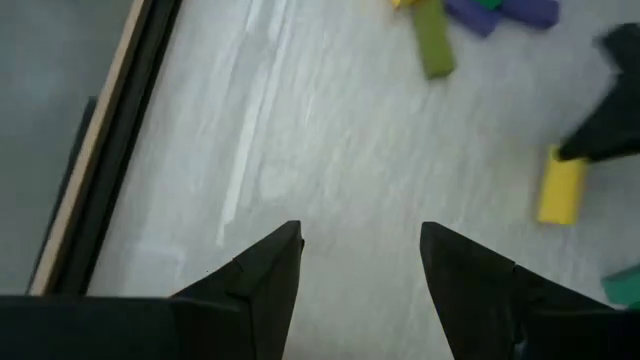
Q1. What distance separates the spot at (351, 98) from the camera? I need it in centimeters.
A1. Approximately 29.8 centimeters.

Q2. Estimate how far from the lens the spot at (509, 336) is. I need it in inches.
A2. I'd say 2.4 inches.

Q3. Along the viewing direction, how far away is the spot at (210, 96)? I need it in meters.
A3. Maybe 0.279 meters.

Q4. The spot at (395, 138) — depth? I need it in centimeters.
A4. Its depth is about 30.1 centimeters.

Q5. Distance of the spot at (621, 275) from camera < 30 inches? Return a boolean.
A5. True

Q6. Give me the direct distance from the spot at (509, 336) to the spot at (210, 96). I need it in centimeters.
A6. I'd say 27.6 centimeters.

